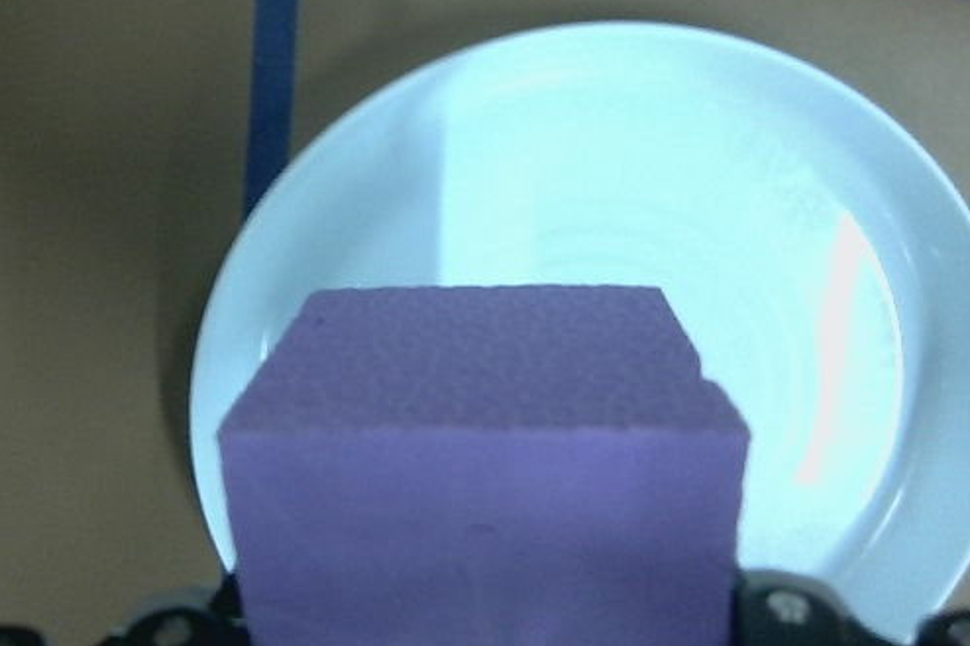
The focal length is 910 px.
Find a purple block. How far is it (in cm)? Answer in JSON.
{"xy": [485, 482], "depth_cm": 11.3}
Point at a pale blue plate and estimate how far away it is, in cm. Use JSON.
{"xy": [796, 254], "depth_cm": 21.6}
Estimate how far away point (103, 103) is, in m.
0.215
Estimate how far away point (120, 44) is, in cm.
21.2
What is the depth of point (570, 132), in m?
0.212
